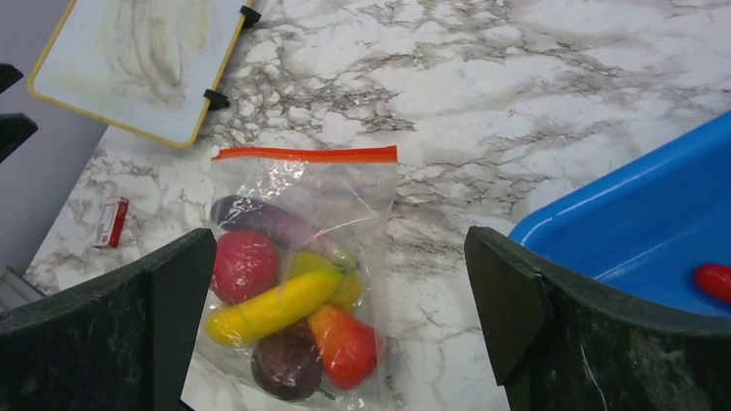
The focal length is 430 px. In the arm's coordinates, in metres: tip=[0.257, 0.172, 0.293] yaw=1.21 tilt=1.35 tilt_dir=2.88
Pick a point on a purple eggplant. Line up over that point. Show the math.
Purple eggplant: at (236, 212)
Where the gripper would land: (475, 327)
Gap right in the image ≈ -0.216 m
Gap up in the image ≈ 0.120 m
Image right, in the arm's axes = (cos(yaw), sin(yaw)) = (cos(1.21), sin(1.21)) = (0.353, 0.936)
Image up, in the arm's axes = (-sin(yaw), cos(yaw)) = (-0.936, 0.353)
Move = gap right × image right + gap up × image up = -0.216 × (0.353, 0.936) + 0.120 × (-0.936, 0.353) = (-0.189, -0.160) m
Goal = tip + move = (0.257, 0.172) + (-0.189, -0.160) = (0.068, 0.012) m
Length of the move = √((-0.189)² + (-0.160)²) = 0.248 m
Lined up already (within 0.02 m)? 0.248 ≥ 0.02, so no
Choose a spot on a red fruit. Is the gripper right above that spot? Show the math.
Red fruit: at (245, 268)
Where the gripper would land: (475, 327)
Gap right in the image ≈ -0.189 m
Gap up in the image ≈ 0.055 m
Image right, in the arm's axes = (cos(yaw), sin(yaw)) = (cos(1.21), sin(1.21)) = (0.353, 0.936)
Image up, in the arm's axes = (-sin(yaw), cos(yaw)) = (-0.936, 0.353)
Move = gap right × image right + gap up × image up = -0.189 × (0.353, 0.936) + 0.055 × (-0.936, 0.353) = (-0.118, -0.157) m
Goal = tip + move = (0.257, 0.172) + (-0.118, -0.157) = (0.139, 0.015) m
Length of the move = √((-0.118)² + (-0.157)²) = 0.196 m
Lined up (within 0.02 m)? 0.196 ≥ 0.02, so no
